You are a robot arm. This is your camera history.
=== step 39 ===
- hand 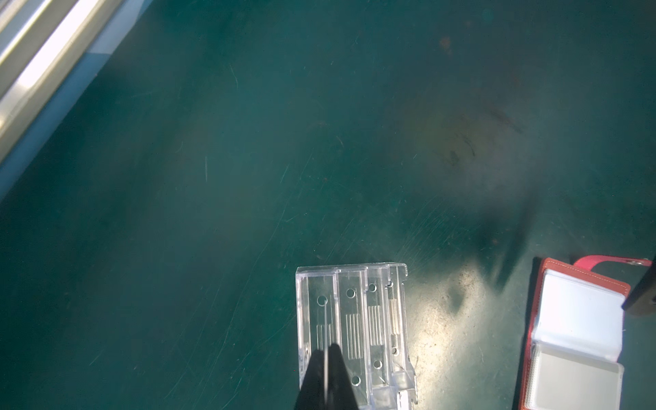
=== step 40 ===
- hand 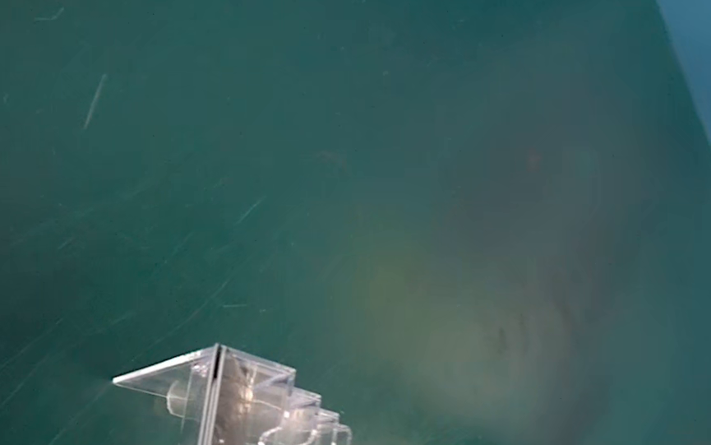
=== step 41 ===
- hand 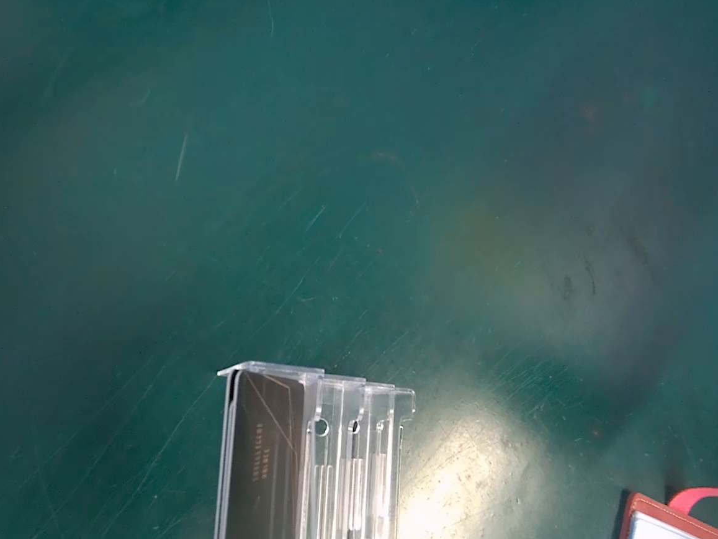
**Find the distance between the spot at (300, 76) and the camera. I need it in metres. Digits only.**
0.238

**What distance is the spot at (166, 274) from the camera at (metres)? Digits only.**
0.190

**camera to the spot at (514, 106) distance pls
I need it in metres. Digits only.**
0.301

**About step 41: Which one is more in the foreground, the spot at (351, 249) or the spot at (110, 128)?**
spot at (110, 128)

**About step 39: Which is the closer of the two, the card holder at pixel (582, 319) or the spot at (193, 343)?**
spot at (193, 343)

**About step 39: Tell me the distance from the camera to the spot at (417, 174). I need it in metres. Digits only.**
0.240

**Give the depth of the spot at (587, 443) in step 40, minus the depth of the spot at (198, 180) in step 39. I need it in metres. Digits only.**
0.152

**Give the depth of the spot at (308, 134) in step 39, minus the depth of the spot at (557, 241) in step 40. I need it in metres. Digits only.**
-0.158

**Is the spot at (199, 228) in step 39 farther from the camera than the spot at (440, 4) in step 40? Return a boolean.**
false

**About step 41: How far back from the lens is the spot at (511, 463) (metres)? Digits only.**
0.254

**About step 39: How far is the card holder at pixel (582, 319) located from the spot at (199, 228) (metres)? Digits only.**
0.394

